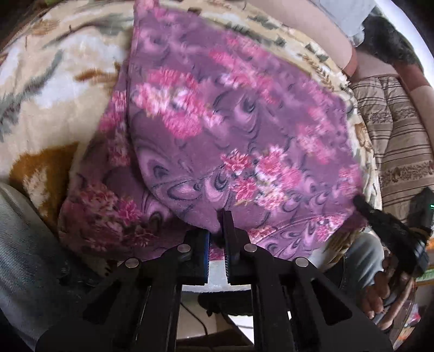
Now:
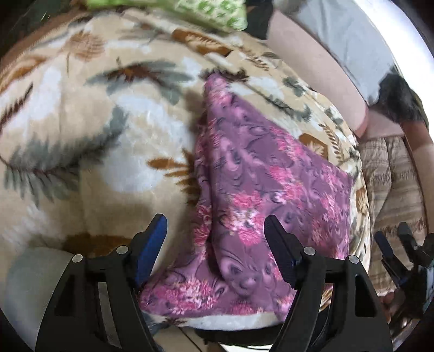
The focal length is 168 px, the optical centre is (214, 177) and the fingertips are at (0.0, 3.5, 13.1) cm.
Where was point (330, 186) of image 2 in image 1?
[316, 98]
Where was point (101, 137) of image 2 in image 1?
[43, 75]
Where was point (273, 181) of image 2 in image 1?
[216, 64]
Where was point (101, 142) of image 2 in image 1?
[42, 78]
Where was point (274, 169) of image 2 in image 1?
[216, 53]
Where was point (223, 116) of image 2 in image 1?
[147, 17]
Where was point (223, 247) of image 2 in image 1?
[137, 134]
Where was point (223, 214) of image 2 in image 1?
[135, 91]
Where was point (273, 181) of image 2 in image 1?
[215, 64]
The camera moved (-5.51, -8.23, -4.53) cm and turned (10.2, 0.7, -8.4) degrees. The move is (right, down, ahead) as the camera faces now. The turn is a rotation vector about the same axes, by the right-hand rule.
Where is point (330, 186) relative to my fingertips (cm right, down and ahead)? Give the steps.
In image 1: (316, 98)
Lens distortion: too large to triangulate
Depth by eye: about 26.4 cm
Right of the camera: about 22.0 cm
Down from the camera: about 1.6 cm
From the fingertips = (right, down, depth) - fingertips = (22.0, 1.6, 26.4) - (0.0, 3.5, 13.1) = (22.0, -1.9, 13.3) cm
Between the fingers? no
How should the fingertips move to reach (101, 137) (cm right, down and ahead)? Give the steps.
In image 1: (43, 75)
Lens distortion: too large to triangulate
Depth by eye: about 14.1 cm
Right of the camera: about -11.8 cm
Down from the camera: about -4.2 cm
From the fingertips = (right, down, depth) - fingertips = (-11.8, -4.2, 14.1) - (0.0, 3.5, 13.1) = (-11.8, -7.7, 1.0) cm
Between the fingers? no
